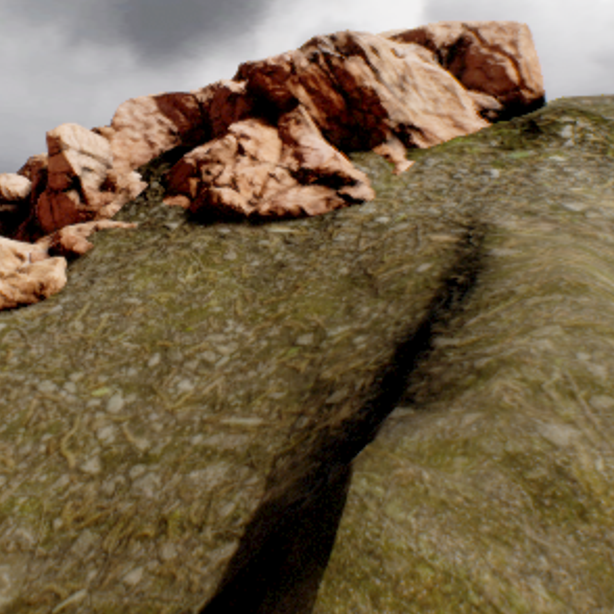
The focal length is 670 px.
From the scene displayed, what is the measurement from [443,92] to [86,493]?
4357 cm

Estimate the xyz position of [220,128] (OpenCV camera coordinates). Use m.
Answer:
(-7.08, -14.69, 53.06)

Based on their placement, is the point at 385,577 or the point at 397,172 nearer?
the point at 385,577

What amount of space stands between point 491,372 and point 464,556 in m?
5.92

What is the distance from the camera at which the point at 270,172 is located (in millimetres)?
47039

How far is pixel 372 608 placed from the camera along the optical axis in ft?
40.3

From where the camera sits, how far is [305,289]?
35455 mm

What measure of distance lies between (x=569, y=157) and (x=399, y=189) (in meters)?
11.3

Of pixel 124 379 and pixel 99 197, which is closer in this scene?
pixel 124 379

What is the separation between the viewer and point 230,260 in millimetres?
40082

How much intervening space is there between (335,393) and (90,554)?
9.42 metres

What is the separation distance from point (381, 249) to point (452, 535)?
25.2 m

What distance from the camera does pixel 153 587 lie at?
63.1 feet

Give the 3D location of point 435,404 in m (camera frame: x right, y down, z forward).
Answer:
(3.01, 2.21, 18.13)

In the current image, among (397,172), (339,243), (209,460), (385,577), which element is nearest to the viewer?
(385,577)

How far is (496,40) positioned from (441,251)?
33.2 meters

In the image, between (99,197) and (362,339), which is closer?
(362,339)

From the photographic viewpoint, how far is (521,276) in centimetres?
2577

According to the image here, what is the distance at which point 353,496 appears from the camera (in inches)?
559

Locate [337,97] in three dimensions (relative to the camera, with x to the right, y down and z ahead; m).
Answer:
(2.38, -16.55, 51.60)

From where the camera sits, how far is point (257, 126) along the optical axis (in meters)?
50.7

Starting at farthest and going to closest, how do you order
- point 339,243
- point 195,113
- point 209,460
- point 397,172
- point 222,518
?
point 195,113, point 397,172, point 339,243, point 209,460, point 222,518

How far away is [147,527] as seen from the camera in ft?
71.1
